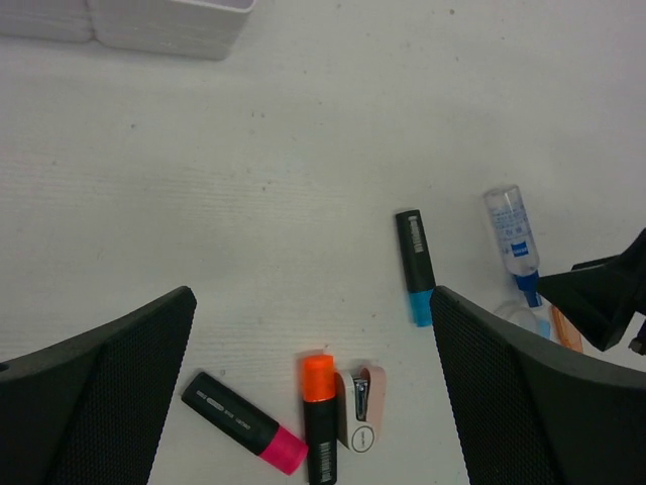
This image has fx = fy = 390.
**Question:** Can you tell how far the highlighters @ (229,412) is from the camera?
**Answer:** 11.1 in

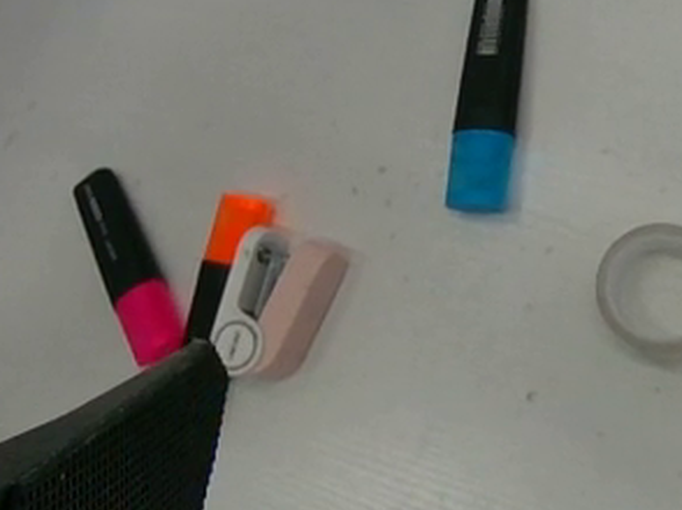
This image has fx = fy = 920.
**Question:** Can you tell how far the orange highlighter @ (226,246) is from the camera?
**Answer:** 16.7 in

